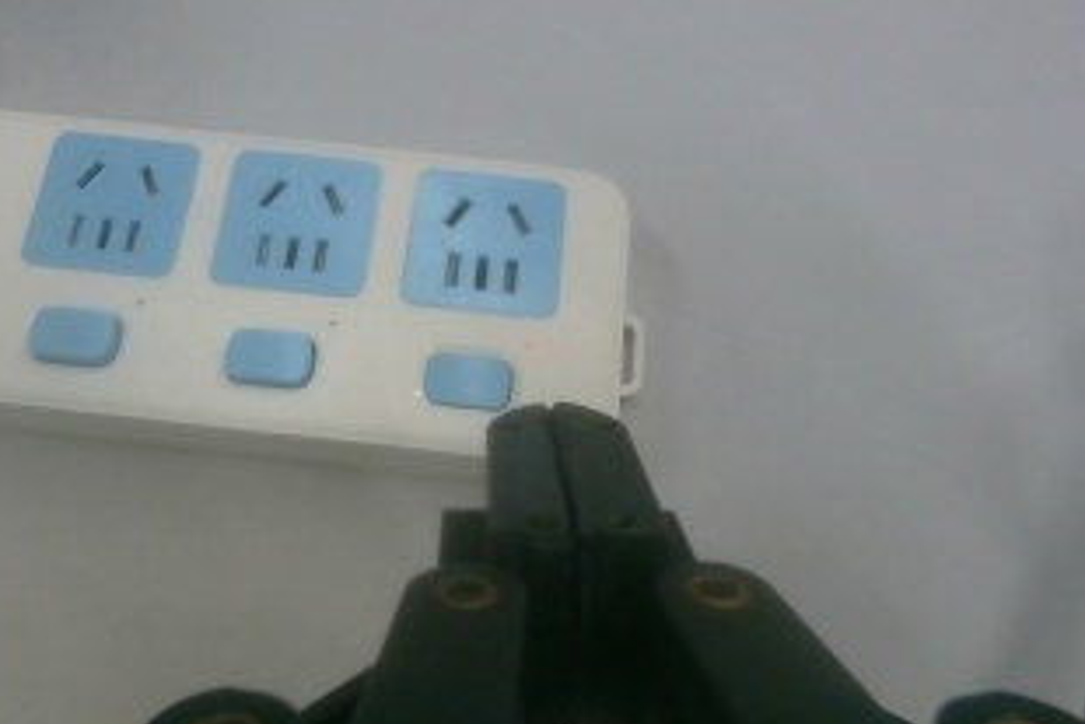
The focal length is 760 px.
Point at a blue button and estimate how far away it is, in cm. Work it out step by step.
Location: (470, 379)
Opposite edges: (425, 377), (512, 386)
Apparent span = √((512 - 425)² + (386 - 377)²) = 87 px
Real span ≈ 1.8 cm
Distance from the camera = focal length × real span / apparent span = 760 × 1.8 / 87 = 15.7 cm
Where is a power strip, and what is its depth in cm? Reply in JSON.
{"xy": [145, 285], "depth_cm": 16.4}
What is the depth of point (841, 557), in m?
0.182
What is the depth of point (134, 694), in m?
0.169
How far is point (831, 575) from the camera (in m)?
0.181
